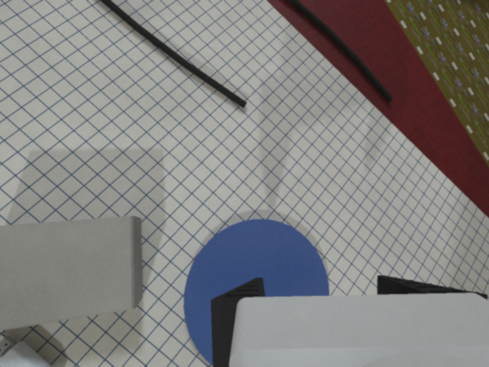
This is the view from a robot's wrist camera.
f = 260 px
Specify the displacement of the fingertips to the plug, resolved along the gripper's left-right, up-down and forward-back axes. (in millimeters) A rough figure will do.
It's 163 mm left, 30 mm down and 14 mm back.
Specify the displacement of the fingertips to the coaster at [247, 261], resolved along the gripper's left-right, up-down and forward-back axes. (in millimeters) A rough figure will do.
It's 43 mm left, 4 mm up and 29 mm forward.
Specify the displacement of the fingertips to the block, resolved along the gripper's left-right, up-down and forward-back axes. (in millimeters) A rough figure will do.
It's 142 mm left, 16 mm up and 17 mm back.
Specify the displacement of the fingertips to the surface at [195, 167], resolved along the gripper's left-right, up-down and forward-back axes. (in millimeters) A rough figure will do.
It's 81 mm left, 69 mm up and 41 mm forward.
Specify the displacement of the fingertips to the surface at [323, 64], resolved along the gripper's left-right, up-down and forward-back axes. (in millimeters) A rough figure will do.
It's 23 mm right, 161 mm up and 92 mm forward.
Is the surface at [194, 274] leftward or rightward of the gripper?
I'd say left.
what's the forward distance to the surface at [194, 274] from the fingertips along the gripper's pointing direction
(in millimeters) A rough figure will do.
20 mm.
